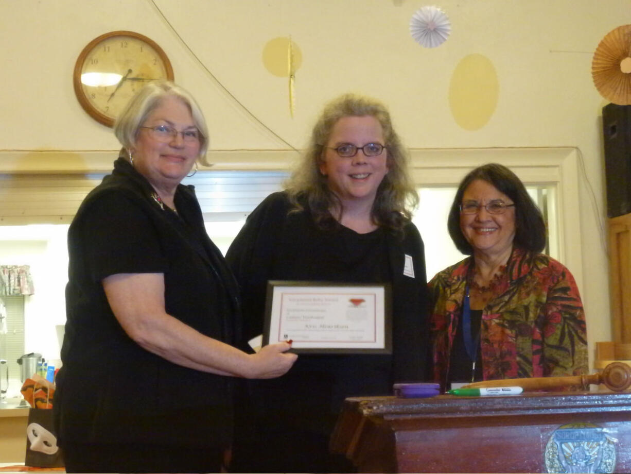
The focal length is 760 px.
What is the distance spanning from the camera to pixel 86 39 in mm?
3834

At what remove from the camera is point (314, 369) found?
2.02 metres

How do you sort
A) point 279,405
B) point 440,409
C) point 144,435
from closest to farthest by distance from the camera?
point 440,409
point 144,435
point 279,405

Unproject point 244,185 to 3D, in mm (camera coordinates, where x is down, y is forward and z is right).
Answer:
(-266, 3951, -367)

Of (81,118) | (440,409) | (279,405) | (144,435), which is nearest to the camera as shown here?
(440,409)

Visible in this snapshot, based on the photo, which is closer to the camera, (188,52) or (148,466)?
(148,466)

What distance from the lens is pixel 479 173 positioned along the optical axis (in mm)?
2273

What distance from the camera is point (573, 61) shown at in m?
4.04

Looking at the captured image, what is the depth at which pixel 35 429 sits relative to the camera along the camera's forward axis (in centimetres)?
286

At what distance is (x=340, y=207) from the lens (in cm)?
221

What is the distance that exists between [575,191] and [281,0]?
182cm

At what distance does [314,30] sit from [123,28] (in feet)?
3.19

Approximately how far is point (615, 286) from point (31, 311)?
3366 millimetres

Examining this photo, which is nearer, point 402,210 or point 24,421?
point 402,210

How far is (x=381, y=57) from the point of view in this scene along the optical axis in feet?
13.0

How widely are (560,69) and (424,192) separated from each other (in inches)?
38.4

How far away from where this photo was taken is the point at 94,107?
3.78 meters

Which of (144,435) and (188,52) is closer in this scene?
(144,435)

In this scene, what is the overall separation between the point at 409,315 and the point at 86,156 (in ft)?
7.49

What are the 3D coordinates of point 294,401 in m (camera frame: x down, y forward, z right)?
(0.43, 2.01, -0.06)

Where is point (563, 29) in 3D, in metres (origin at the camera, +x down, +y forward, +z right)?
(-1.10, 4.05, 1.32)

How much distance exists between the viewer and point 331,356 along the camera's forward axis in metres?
2.02

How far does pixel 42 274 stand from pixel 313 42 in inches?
87.0
